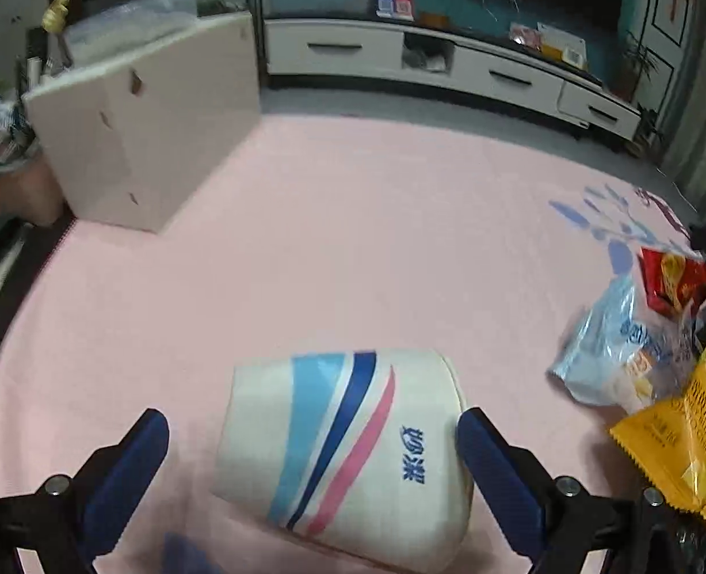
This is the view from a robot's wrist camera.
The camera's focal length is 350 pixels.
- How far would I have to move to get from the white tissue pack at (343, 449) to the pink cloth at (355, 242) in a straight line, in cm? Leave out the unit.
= 14.2
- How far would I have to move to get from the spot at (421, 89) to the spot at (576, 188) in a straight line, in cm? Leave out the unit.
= 145.2
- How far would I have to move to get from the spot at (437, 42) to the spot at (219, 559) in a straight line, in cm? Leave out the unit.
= 178.5
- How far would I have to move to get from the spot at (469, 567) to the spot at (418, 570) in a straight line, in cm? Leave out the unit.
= 3.6
